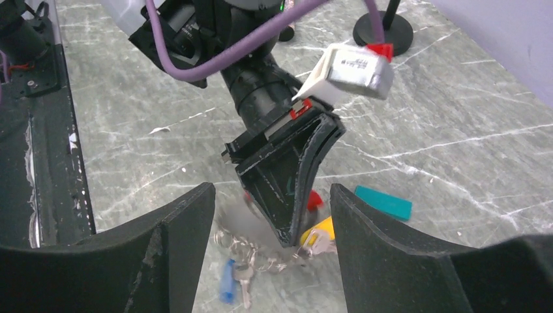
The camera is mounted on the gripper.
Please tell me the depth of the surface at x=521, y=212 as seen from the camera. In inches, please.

About 15.1 inches from the camera.

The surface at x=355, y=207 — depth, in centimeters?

Roughly 10.6 centimeters from the viewpoint.

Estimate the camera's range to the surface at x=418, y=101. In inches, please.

Roughly 18.4 inches from the viewpoint.

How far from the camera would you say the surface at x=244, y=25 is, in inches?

Roughly 8.5 inches.

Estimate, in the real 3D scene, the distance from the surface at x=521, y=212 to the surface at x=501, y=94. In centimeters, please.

Roughly 20.5 centimeters in a straight line.

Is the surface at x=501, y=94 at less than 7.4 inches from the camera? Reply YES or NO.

NO

